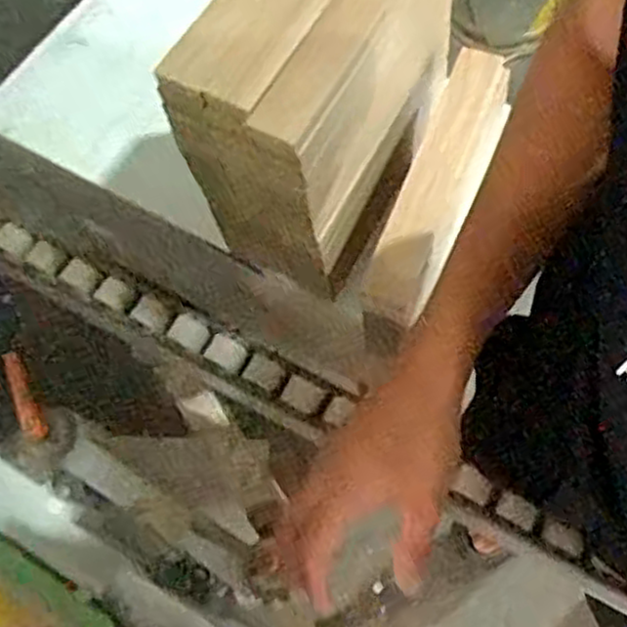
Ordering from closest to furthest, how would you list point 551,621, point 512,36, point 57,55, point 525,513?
1. point 525,513
2. point 57,55
3. point 551,621
4. point 512,36

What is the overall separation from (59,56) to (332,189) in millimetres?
605

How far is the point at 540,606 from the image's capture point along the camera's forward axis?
4.603ft

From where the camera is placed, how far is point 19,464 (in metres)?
0.89

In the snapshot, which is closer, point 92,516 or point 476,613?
point 92,516

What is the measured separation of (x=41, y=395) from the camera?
34.67 inches

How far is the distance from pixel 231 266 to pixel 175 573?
33.5 cm

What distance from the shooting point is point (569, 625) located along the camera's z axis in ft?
4.55

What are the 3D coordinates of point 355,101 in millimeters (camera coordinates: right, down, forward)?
(37, -186, 651)

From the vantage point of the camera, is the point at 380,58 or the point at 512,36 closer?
the point at 380,58

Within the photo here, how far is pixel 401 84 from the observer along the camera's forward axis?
2.421ft

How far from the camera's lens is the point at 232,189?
2.526ft

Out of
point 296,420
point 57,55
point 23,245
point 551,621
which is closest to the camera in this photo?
point 296,420

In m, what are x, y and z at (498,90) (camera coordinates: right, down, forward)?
(0.186, -0.226, 0.735)

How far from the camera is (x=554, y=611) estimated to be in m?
1.40

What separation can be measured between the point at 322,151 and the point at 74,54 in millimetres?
642

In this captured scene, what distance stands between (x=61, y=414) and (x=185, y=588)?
231mm

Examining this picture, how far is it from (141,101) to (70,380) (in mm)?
554

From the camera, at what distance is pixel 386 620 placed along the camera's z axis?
141.8cm

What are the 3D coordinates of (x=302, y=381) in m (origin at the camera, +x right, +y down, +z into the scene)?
(-0.008, 0.060, 0.700)

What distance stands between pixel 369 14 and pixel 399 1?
37mm

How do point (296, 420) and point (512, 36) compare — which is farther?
point (512, 36)

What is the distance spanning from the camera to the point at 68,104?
118.7 centimetres
